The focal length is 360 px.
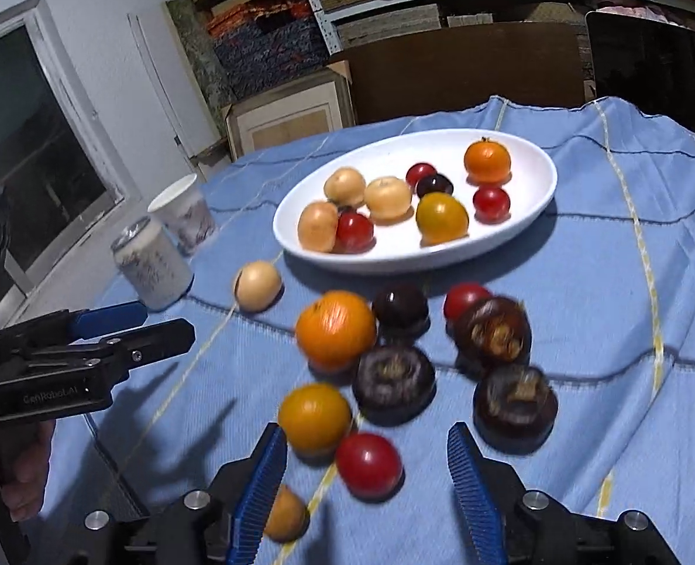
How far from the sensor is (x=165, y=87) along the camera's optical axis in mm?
1279

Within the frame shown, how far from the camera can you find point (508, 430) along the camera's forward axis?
133 millimetres

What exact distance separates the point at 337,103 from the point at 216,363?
4.113 feet

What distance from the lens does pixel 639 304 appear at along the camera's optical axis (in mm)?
168

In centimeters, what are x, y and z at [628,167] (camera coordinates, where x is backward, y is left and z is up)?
(-28.9, -29.7, 14.1)

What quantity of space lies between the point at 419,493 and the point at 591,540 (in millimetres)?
100

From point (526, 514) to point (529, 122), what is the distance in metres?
0.515

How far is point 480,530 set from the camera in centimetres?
6.9

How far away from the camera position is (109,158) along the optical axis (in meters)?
1.186

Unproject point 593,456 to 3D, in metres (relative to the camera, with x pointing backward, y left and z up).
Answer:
(-0.109, -0.101, -0.068)

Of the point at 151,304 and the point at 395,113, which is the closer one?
the point at 151,304

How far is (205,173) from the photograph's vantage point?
1.546m

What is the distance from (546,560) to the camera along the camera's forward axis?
45mm

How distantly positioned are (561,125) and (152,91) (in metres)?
1.533

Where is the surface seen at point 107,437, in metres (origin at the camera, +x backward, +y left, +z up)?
(-0.237, 0.209, -0.121)

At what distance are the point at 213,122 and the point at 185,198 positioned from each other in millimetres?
1402

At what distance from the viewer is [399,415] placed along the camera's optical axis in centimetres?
16.7

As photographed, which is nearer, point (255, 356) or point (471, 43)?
point (255, 356)

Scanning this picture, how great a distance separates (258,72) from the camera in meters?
1.443

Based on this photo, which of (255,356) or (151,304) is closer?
(255,356)

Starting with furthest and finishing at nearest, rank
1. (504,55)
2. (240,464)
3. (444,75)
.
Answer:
(444,75), (504,55), (240,464)

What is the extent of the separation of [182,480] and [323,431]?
112 millimetres

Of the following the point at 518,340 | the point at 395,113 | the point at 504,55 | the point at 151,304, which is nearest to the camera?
the point at 518,340
